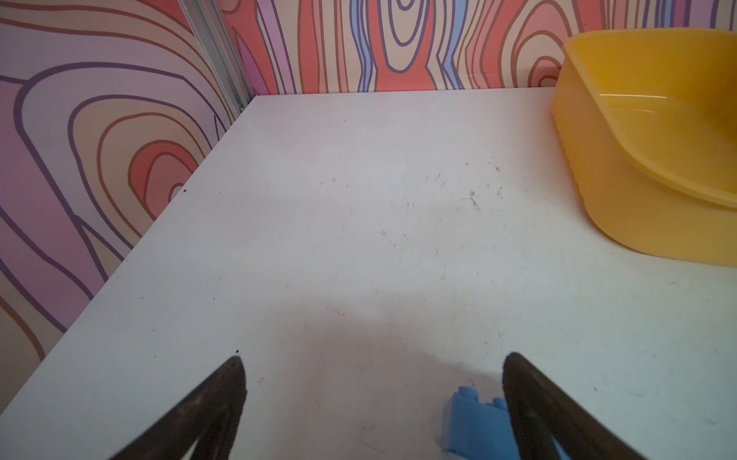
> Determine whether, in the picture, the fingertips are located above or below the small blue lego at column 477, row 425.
above
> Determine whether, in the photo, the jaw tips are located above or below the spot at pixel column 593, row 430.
above
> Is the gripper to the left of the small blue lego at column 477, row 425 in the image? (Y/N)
Y
